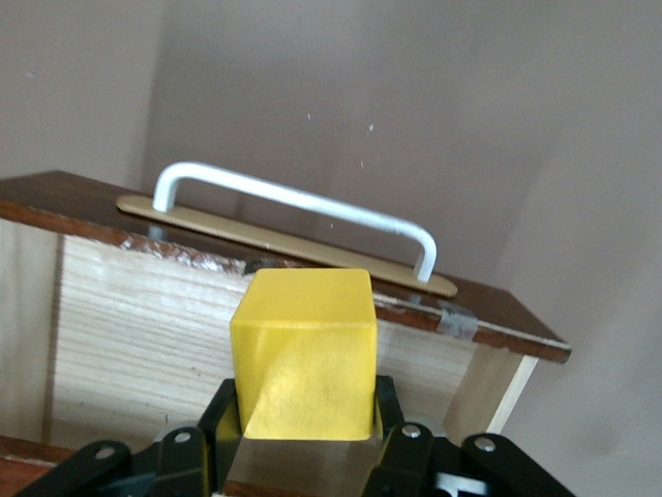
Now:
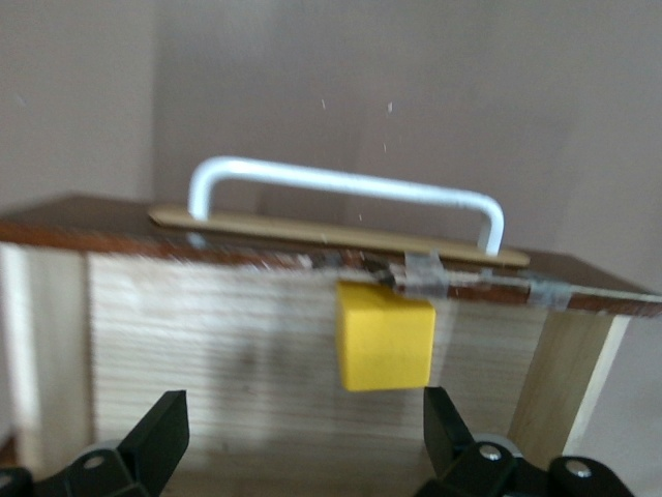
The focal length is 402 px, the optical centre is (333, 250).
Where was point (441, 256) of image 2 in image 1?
[372, 276]
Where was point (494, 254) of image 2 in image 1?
[424, 281]
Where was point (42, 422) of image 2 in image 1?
[1, 371]
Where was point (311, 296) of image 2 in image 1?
hidden
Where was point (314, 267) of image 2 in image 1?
[247, 269]
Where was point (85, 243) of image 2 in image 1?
[49, 223]
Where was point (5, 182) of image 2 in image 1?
[7, 147]
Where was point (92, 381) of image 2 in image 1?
[54, 341]
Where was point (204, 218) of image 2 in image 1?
[164, 213]
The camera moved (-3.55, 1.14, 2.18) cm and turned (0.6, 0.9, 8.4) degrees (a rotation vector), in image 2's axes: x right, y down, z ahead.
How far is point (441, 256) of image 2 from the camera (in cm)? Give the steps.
In image 1: (372, 276)
Lens distortion: small
With the camera's turn undone = (372, 276) rotated by (-0.6, -0.9, -8.4) degrees = (369, 275)
Parallax in x = 369 - 441 = -72 px
Pixels from centre = 369 - 333 = 36 px
Depth = (focal length * move right - pixels from centre * move ahead) / parallax = (402 * (-3.55) - 36 * 2.18) / (-72) = (-1427.1 - 78.48) / (-72) = -1505.58 / (-72) = 20.9 cm
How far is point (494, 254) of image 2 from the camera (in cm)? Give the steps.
In image 1: (424, 281)
Lens distortion: small
With the camera's turn undone = (424, 281) rotated by (-0.6, -0.9, -8.4) degrees = (421, 272)
Parallax in x = 421 - 494 = -73 px
Pixels from centre = 421 - 333 = 88 px
Depth = (focal length * move right - pixels from centre * move ahead) / parallax = (402 * (-3.55) - 88 * 2.18) / (-73) = (-1427.1 - 191.84) / (-73) = -1618.94 / (-73) = 22.2 cm
